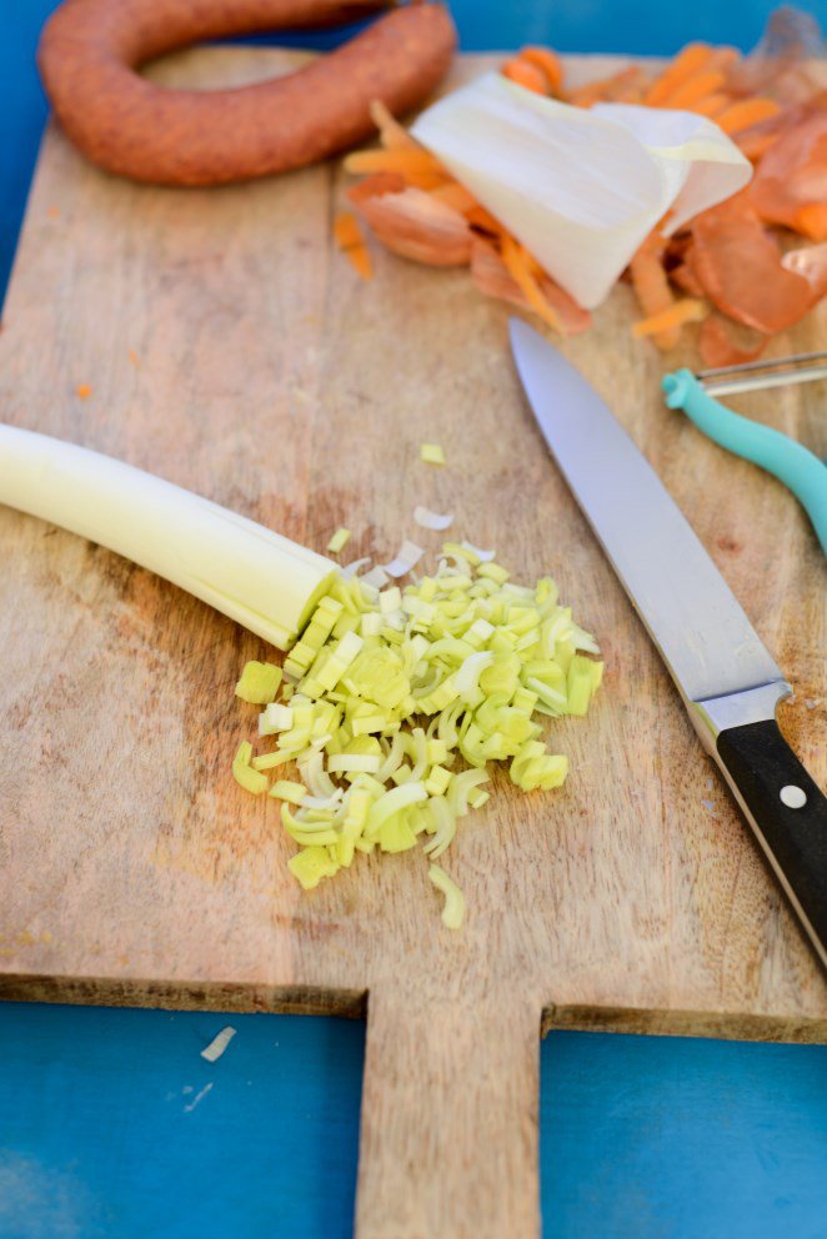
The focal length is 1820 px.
<question>Find the depth of the carrot shaving at pixel (653, 287).</question>
<answer>About 61.5 cm</answer>
<question>What width must the gripper clear to close on the carrot shaving at pixel (653, 287)?</question>
<answer>About 1.2 cm</answer>
<question>how wide would u say the shiny metal blade at pixel (642, 532) is</question>
<answer>About 2.5 cm</answer>
<question>Would you say the white leek leaf at pixel (579, 172) is wider than 14 cm?</question>
<answer>No</answer>
